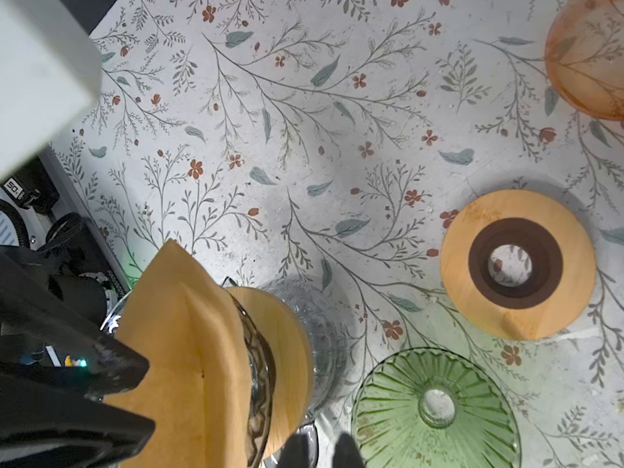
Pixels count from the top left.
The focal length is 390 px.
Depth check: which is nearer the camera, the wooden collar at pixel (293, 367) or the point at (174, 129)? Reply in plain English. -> the wooden collar at pixel (293, 367)
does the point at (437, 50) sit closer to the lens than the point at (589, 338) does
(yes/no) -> No.
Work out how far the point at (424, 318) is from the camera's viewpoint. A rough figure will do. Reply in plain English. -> The camera is 12 inches from the point at (424, 318).
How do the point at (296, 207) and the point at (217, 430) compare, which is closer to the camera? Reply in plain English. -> The point at (217, 430) is closer.
